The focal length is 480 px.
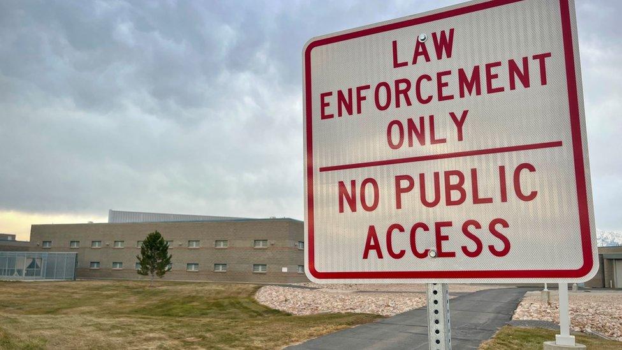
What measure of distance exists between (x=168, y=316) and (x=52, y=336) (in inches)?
484

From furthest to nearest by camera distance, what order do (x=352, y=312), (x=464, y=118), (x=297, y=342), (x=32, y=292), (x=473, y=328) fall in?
(x=32, y=292) → (x=352, y=312) → (x=473, y=328) → (x=297, y=342) → (x=464, y=118)

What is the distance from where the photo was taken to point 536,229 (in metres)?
1.45

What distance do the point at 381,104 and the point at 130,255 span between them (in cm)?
6462

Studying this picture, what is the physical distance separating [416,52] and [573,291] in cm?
4951

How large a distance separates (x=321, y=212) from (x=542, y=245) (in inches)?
28.9

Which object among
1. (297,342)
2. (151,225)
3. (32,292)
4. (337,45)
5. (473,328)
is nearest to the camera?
(337,45)

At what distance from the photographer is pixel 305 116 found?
1.90 metres

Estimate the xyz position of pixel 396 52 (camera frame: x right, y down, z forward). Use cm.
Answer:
(31, -45, 177)

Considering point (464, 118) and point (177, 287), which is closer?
point (464, 118)

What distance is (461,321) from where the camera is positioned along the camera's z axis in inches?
829

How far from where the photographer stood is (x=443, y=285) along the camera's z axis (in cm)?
156

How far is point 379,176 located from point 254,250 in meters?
53.9

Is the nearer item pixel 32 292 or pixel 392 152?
pixel 392 152

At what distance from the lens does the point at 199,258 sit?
57406 mm

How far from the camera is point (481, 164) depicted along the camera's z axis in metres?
1.54

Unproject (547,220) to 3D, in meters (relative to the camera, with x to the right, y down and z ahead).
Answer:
(0.70, 0.14, 1.43)

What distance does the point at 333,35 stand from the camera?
191 cm

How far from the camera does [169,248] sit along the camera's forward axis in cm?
5909

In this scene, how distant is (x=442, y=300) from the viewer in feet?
5.07

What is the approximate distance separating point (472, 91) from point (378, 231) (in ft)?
1.86

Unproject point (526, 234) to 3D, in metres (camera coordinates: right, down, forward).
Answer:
(0.65, 0.18, 1.46)
